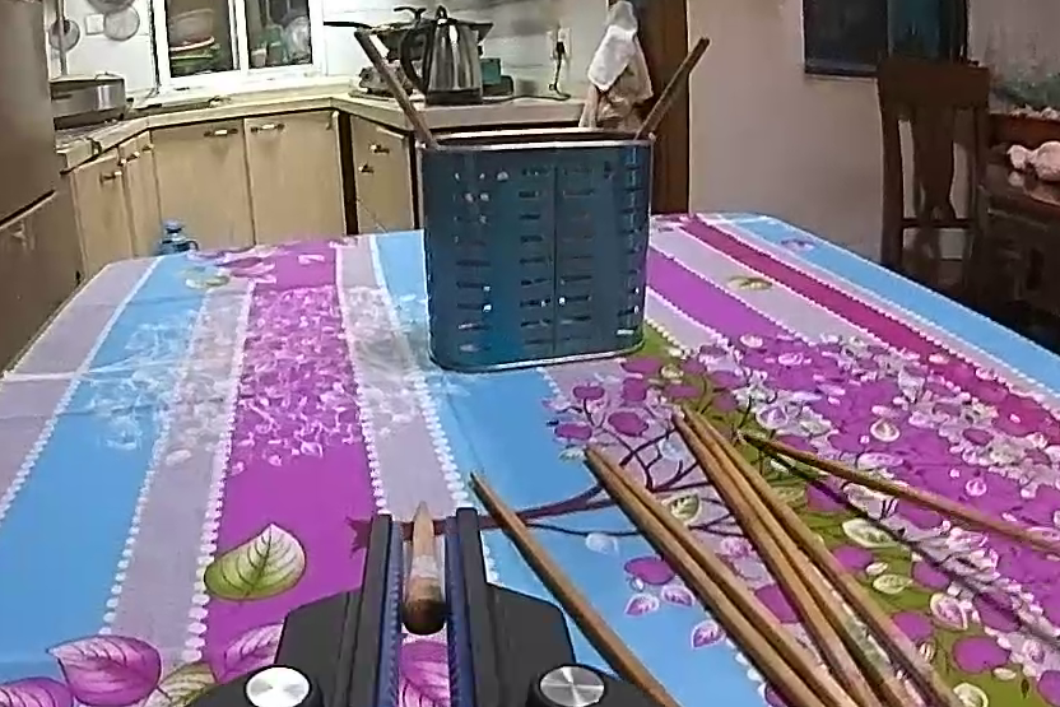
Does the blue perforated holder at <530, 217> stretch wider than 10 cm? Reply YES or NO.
YES
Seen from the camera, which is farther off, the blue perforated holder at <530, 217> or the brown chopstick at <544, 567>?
the blue perforated holder
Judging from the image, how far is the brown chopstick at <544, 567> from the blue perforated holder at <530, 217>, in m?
approx. 0.235 m
